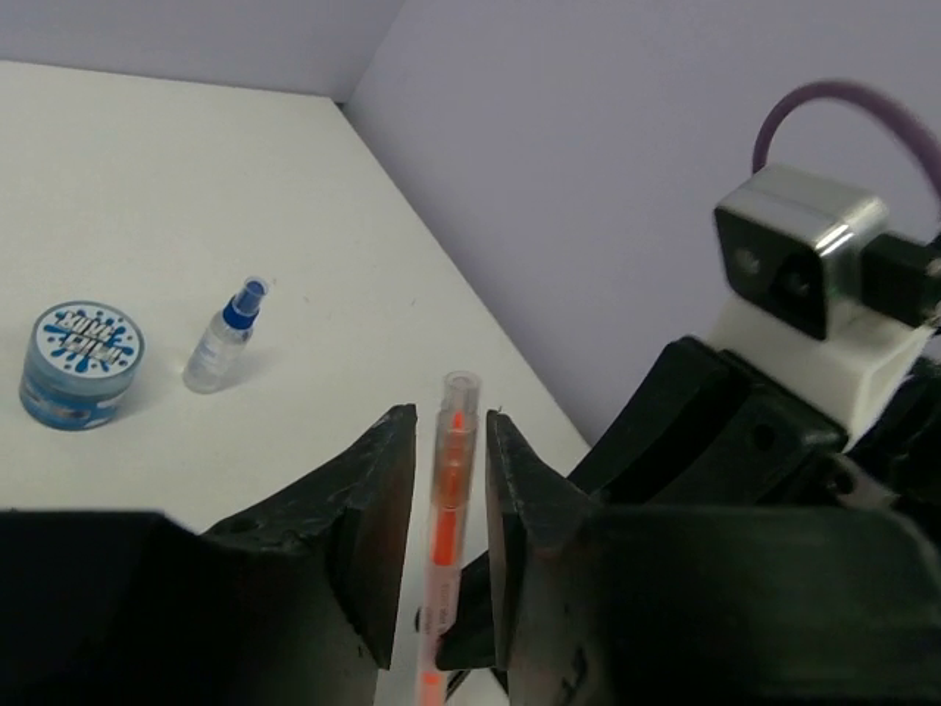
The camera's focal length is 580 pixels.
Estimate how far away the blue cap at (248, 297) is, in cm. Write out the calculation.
Actual size ≈ 4.3 cm
Endpoints: (232, 327), (260, 278)
Apparent size = √((260 − 232)² + (327 − 278)²) = 56 px
Depth = focal length × actual size / apparent size = 580 × 4.3 / 56 = 44.5 cm
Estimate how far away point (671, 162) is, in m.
0.67
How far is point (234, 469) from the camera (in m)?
0.46
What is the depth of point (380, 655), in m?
0.11
